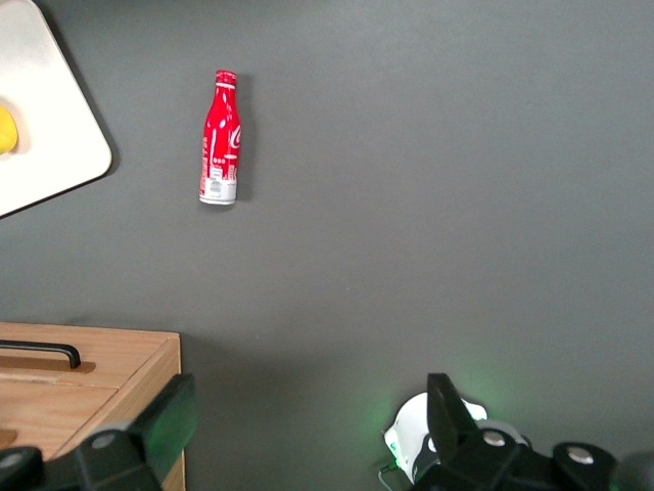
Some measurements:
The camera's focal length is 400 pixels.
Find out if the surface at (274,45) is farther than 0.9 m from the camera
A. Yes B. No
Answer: B
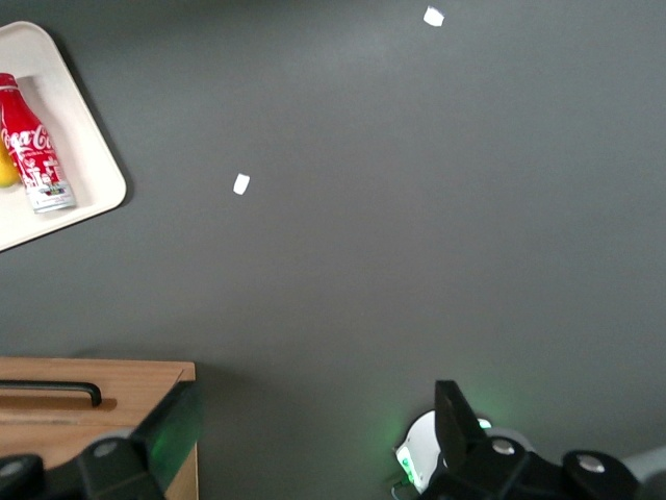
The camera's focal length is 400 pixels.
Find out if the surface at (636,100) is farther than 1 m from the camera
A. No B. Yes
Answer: A
